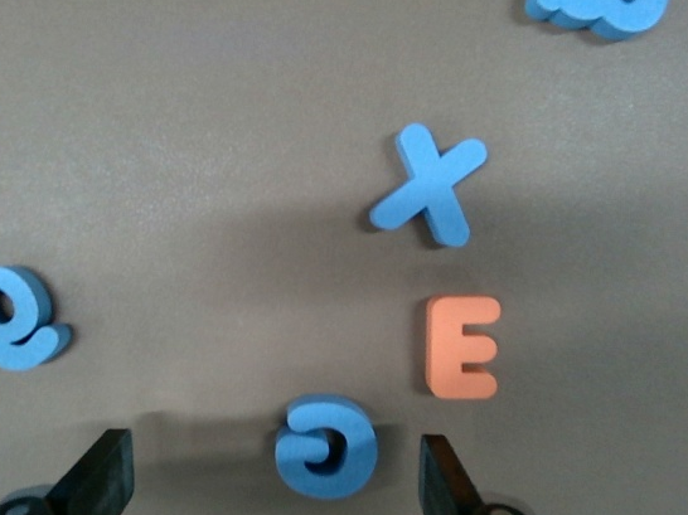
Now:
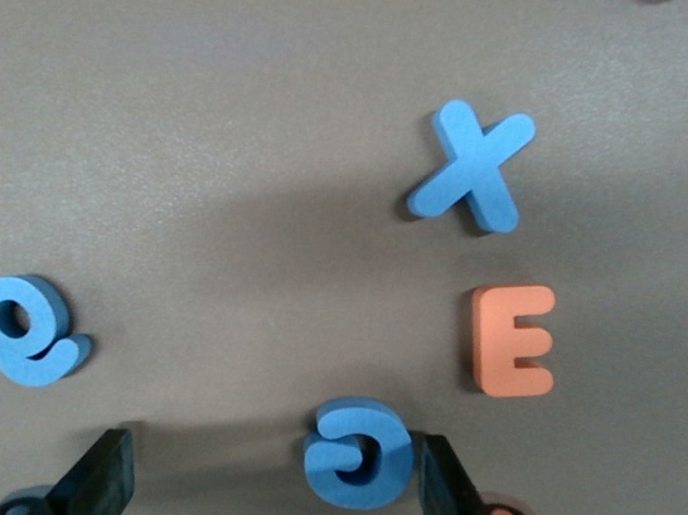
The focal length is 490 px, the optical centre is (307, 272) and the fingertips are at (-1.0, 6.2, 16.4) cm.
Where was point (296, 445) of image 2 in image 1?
[267, 437]
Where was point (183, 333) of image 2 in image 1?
[157, 326]
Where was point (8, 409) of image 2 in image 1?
out of view
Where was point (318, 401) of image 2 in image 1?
[286, 396]
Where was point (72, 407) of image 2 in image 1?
[50, 392]
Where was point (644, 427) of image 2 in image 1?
[581, 432]
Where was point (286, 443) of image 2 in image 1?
[258, 435]
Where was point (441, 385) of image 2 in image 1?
[395, 386]
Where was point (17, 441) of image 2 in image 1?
out of view
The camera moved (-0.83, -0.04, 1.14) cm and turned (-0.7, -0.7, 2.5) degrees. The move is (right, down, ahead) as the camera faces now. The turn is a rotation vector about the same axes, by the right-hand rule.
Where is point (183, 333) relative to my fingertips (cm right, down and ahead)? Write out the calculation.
In image 1: (157, 326)
Lens distortion: small
Without the rotation = (157, 326) rotated by (0.7, 0.7, -2.5) degrees = (166, 326)
Disparity in x = 166 - 183 = -17 px
Pixels from centre = 166 - 307 = -141 px
Depth = (focal length * move right - pixels from centre * move ahead) / disparity = (490 * (-0.83) - (-141) * 1.14) / (-17) = (-406.7 - (-160.74)) / (-17) = -245.96 / (-17) = 14.5 cm
Right of the camera = (x - centre x) * depth / focal length = (183 - 307) * 14.5 / 490 = -3.7 cm
Down from the camera = (y - centre y) * depth / focal length = (333 - 272) * 14.5 / 490 = 1.8 cm
Offset = (right, down, depth) - fingertips = (-3.7, 1.8, 14.5) - (-1.0, 6.2, 16.4) = (-2.7, -4.4, -1.9) cm
Between the fingers? no
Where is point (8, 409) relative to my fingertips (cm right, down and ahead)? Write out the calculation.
In image 1: out of view, so can't triangulate
Estimated depth: about 14.8 cm
Right of the camera: about -9.2 cm
Down from the camera: about 4.2 cm
Offset = (right, down, depth) - fingertips = (-9.2, 4.2, 14.8) - (-1.0, 6.2, 16.4) = (-8.2, -2.0, -1.6) cm
Between the fingers? no
